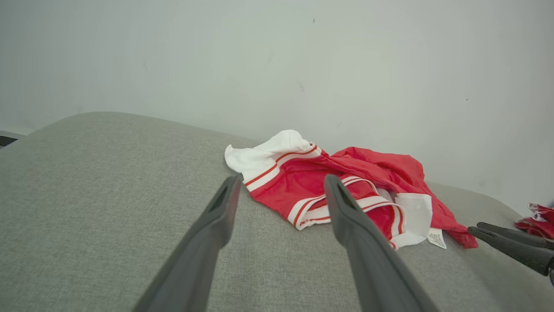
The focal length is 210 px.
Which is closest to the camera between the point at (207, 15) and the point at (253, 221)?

the point at (253, 221)

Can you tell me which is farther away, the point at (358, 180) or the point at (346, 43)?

the point at (346, 43)

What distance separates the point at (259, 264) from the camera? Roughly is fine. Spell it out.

eighteen centimetres

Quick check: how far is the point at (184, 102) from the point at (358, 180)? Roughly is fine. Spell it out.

fifty-three centimetres

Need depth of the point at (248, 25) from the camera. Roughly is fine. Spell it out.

fifty-two centimetres

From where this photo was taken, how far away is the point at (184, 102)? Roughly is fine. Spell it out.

sixty centimetres

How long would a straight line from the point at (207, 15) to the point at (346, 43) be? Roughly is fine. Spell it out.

thirty-six centimetres

